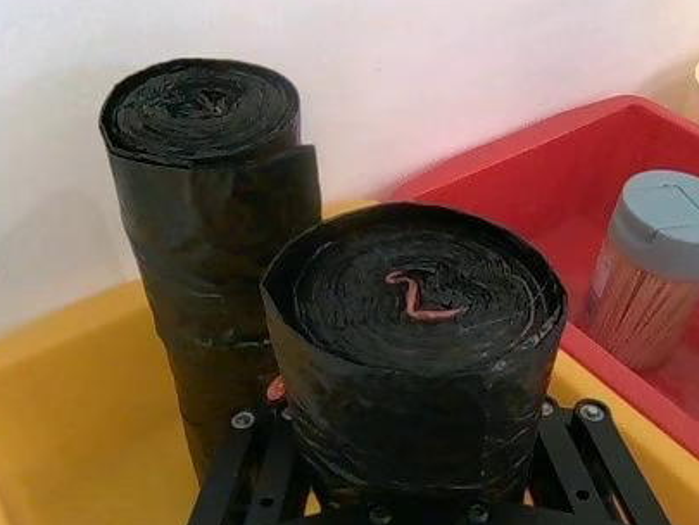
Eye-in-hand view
estimated depth of the point at column 114, row 159 ... 15.3 cm
distance from camera to the point at column 325, row 113 ... 26.2 cm
the point at column 587, row 218 depth estimate ... 39.6 cm
viewer distance to the point at column 49, row 166 ... 21.0 cm
range to the point at column 361, row 187 ... 29.7 cm
the point at column 21, row 282 depth value ... 22.5 cm
